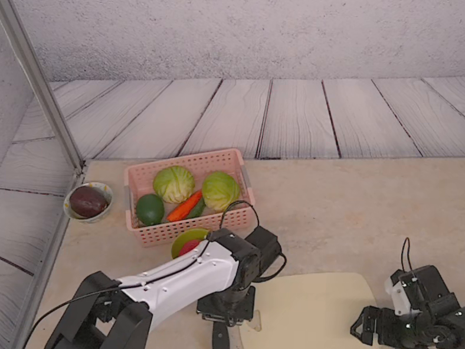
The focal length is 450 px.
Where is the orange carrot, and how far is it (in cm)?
(186, 205), 111.1 cm
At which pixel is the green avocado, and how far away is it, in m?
(149, 209), 1.070 m
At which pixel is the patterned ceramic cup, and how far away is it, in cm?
(87, 202), 106.5 cm
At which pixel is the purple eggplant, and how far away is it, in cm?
(86, 201), 106.8 cm
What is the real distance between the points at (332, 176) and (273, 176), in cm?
16.1
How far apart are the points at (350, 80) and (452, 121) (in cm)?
32.0
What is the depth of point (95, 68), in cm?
105.9
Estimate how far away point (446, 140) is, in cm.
123.2
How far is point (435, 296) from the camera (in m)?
0.698
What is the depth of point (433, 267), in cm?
71.6
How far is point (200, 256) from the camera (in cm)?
60.4
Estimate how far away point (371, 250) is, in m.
1.049
